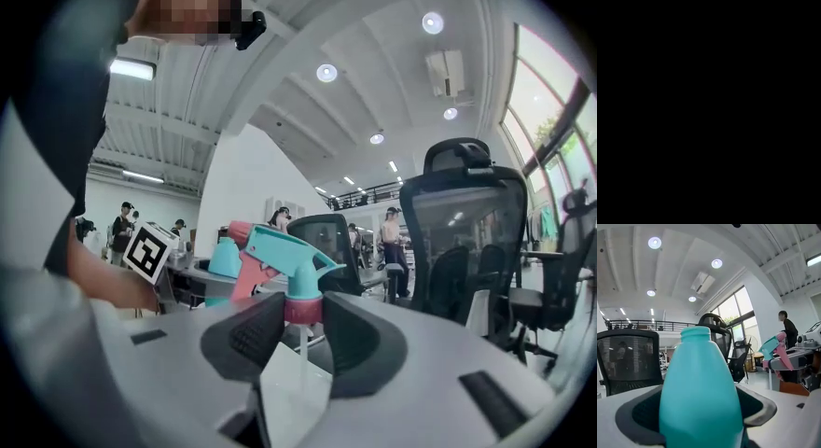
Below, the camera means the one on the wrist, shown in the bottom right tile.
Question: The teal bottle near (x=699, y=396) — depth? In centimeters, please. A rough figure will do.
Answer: Around 6 cm.

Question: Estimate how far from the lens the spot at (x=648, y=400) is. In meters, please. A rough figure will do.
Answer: 0.05 m or so.

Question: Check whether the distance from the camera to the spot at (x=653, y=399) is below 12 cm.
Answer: yes

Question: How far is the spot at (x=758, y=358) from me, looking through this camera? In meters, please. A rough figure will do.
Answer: Roughly 3.18 m from the viewpoint.

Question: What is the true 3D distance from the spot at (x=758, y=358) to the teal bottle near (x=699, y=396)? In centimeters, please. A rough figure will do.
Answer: Estimated: 385 cm.

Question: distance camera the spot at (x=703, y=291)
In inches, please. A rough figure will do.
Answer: 210 in.

